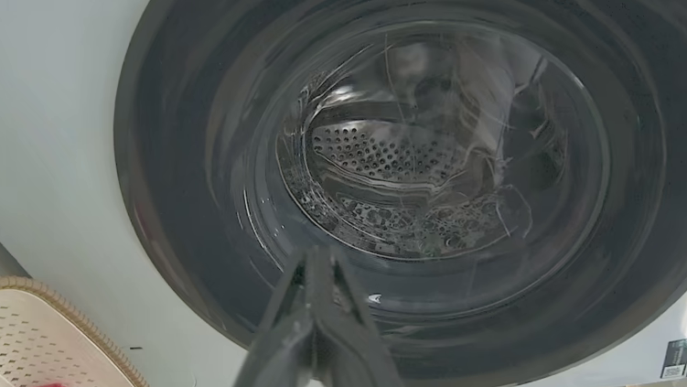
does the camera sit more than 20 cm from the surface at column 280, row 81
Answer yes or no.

yes

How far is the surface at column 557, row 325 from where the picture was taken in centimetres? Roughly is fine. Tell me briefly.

Looks like 45 cm.

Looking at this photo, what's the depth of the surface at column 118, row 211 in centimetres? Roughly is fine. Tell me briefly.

Around 43 cm.

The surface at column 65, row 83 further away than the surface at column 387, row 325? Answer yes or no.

no

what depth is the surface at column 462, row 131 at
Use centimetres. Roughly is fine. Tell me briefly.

It's about 41 cm away.

